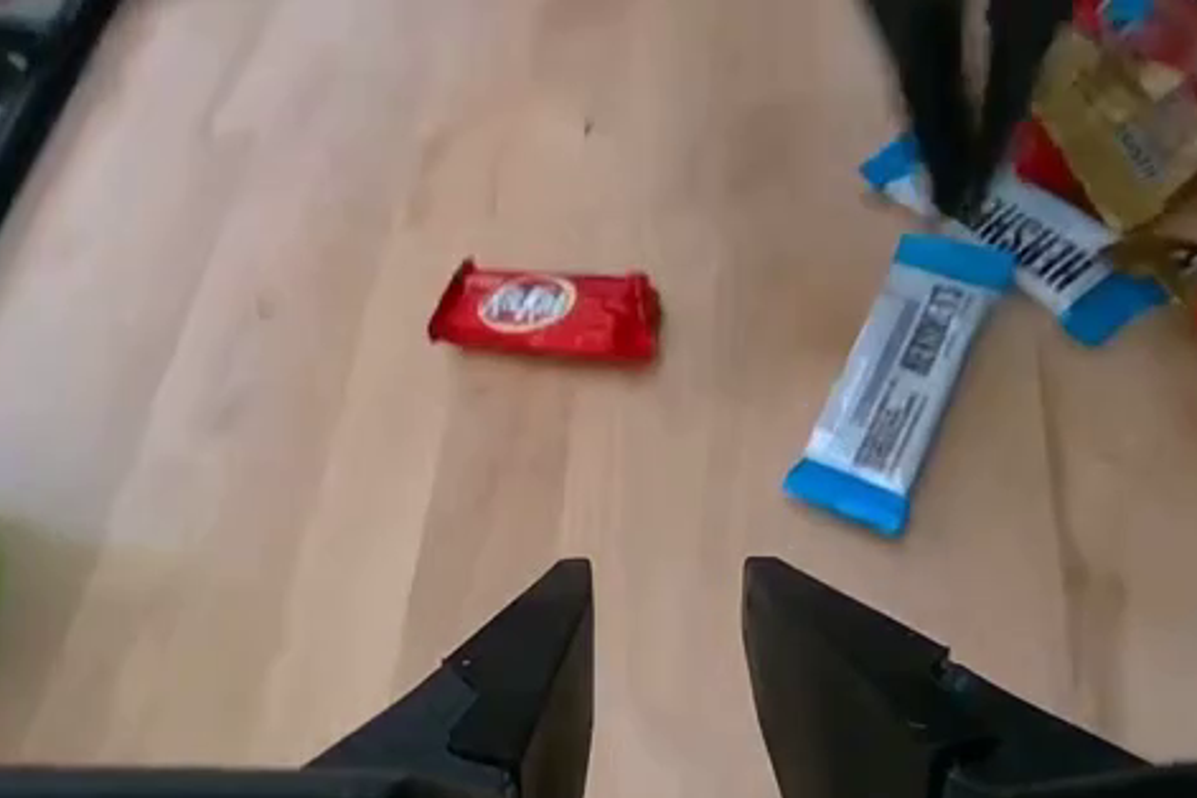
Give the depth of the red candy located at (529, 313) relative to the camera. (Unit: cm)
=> 28.4 centimetres
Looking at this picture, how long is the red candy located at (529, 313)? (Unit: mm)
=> 81 millimetres
